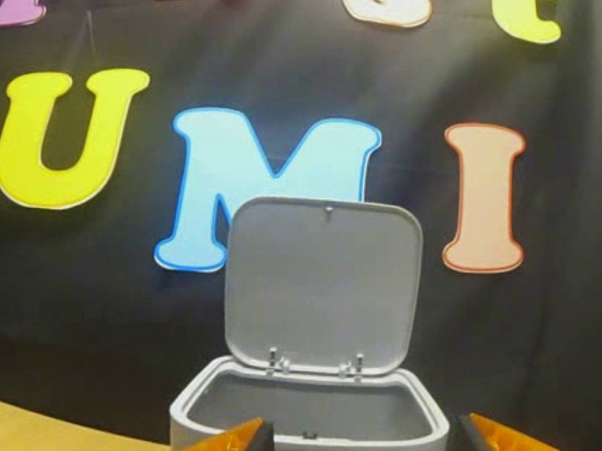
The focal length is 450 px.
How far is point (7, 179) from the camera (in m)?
0.604
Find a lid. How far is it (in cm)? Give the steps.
Pixel: (324, 253)
Opposite edges: (226, 278), (416, 294)
Apparent size = √((416 − 226)² + (294 − 278)²) = 191 px
True size ≈ 19.1 cm
Depth = focal length × true size ÷ apparent size = 450 × 19.1 ÷ 191 = 45.0 cm
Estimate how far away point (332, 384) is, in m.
0.426
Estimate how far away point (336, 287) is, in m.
0.436
